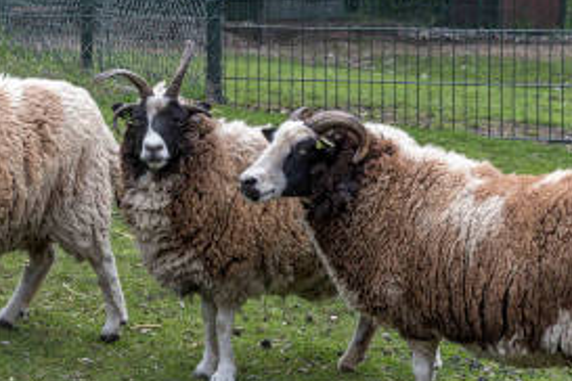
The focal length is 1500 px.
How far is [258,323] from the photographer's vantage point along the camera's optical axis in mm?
7743

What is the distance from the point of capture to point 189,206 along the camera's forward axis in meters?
6.78

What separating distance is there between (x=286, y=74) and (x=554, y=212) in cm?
576

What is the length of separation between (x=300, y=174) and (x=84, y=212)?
4.82 feet

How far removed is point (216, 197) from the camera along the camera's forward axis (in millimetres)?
6786

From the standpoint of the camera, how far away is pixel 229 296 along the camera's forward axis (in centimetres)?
681

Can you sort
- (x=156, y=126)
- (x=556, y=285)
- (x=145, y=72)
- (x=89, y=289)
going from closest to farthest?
(x=556, y=285), (x=156, y=126), (x=89, y=289), (x=145, y=72)

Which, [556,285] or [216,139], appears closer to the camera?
[556,285]

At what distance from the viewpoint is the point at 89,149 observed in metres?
7.36

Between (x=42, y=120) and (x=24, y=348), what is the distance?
1117mm

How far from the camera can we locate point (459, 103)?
1217cm

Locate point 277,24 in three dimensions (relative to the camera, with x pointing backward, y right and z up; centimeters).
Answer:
(-1114, -6, 123)

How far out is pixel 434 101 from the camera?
1220 cm

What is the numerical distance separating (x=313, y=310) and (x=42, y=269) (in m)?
1.48

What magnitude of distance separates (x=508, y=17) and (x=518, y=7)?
0.14 metres

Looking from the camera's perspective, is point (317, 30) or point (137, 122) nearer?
point (137, 122)

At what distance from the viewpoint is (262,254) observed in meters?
6.77

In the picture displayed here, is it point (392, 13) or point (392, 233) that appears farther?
point (392, 13)

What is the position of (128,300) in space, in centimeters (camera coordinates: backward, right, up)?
(-791, -83, -58)

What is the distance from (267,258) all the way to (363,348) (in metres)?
0.66

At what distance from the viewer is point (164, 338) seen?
739 centimetres

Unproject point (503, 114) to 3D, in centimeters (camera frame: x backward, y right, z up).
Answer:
(-1228, 176, 62)

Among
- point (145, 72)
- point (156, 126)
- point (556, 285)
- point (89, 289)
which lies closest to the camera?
point (556, 285)
